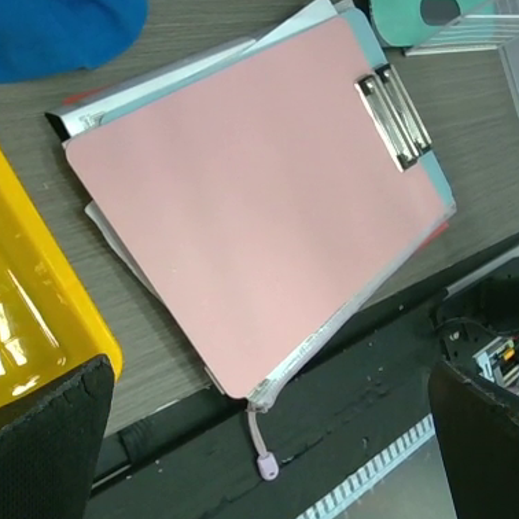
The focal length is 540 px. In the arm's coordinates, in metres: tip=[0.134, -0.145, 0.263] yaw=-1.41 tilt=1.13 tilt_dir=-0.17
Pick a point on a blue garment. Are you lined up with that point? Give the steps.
Blue garment: pixel (7, 21)
Where the gripper would land if lowered vertically: (61, 370)
Offset right in the picture: about -0.053 m
Offset up in the picture: about 0.212 m
Picture right, in the arm's axes = (cos(yaw), sin(yaw)) = (cos(-1.41), sin(-1.41)) = (0.160, -0.987)
Picture up, in the arm's axes = (-sin(yaw), cos(yaw)) = (0.987, 0.160)
Move = offset right * picture right + offset up * picture up = -0.053 * (0.160, -0.987) + 0.212 * (0.987, 0.160) = (0.201, 0.086) m
Target = tip + move = (0.134, -0.145) + (0.201, 0.086) = (0.335, -0.059) m
Distance to move = sqrt(0.201^2 + 0.086^2) = 0.219 m
Lined up (within 0.02 m)? 0.219 >= 0.02, so no
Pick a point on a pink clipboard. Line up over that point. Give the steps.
Pink clipboard: pixel (254, 192)
Where the gripper would land if lowered vertically: (61, 370)
Offset right in the picture: about 0.136 m
Offset up in the picture: about 0.143 m
Picture right, in the arm's axes = (cos(yaw), sin(yaw)) = (cos(-1.41), sin(-1.41)) = (0.160, -0.987)
Picture up, in the arm's axes = (-sin(yaw), cos(yaw)) = (0.987, 0.160)
Move = offset right * picture right + offset up * picture up = 0.136 * (0.160, -0.987) + 0.143 * (0.987, 0.160) = (0.163, -0.111) m
Target = tip + move = (0.134, -0.145) + (0.163, -0.111) = (0.297, -0.256) m
Distance to move = sqrt(0.163^2 + (-0.111)^2) = 0.197 m
Lined up to begin with (within 0.02 m)? 0.197 >= 0.02, so no
